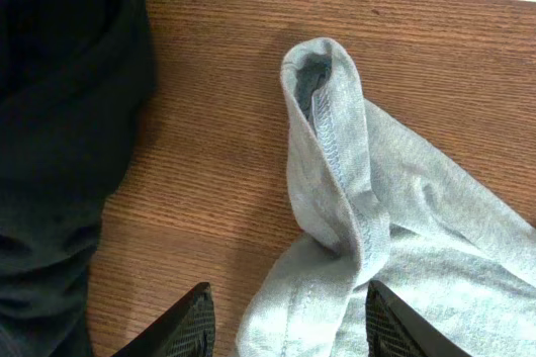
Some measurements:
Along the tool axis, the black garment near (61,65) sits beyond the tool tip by 9cm.
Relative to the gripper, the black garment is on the left.
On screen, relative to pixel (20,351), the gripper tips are higher.
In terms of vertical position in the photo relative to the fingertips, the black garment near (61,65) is further up.
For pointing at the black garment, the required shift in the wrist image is up.
